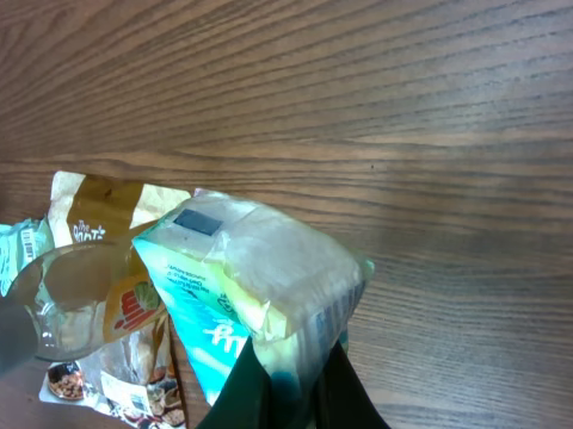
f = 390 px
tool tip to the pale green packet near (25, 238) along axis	23.8 cm
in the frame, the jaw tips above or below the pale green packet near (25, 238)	below
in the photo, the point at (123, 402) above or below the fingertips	below
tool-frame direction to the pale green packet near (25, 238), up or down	down
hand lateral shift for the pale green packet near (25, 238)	26.1 cm to the left
